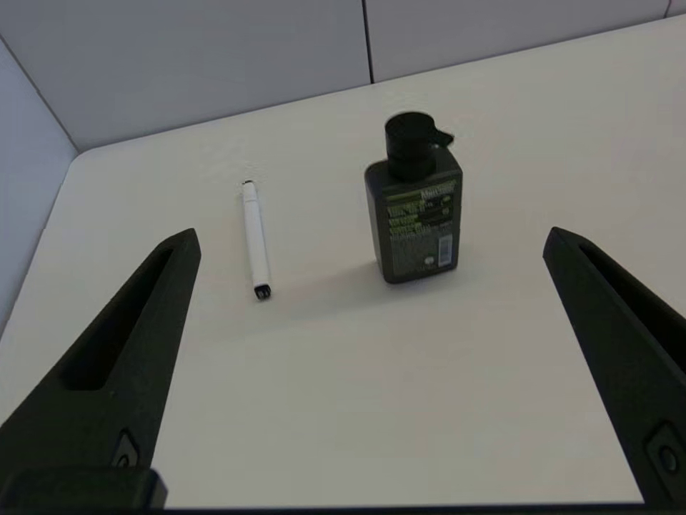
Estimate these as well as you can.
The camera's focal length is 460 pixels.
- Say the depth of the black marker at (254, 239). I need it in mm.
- The camera is 432 millimetres from the black marker at (254, 239).
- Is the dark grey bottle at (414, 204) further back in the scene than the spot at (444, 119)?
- Nope
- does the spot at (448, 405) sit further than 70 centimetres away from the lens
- Nope
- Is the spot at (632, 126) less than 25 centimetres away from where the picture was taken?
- Nope
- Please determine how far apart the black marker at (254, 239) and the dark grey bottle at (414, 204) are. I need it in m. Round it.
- Approximately 0.17 metres.
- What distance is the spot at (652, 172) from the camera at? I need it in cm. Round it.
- Looks like 42 centimetres.
